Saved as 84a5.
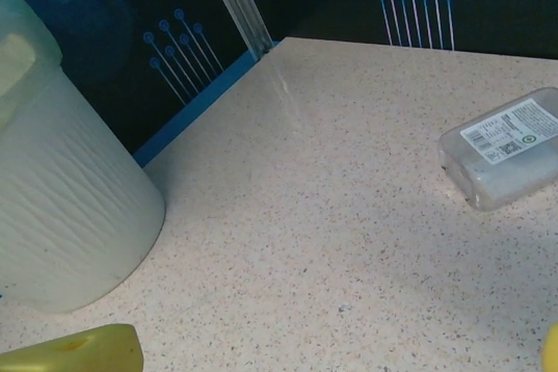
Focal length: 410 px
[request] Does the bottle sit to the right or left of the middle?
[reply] right
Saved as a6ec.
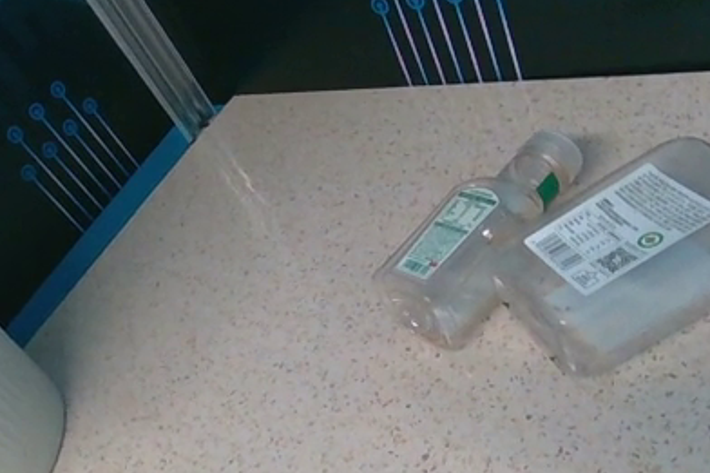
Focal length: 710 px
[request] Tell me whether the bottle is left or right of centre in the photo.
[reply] right
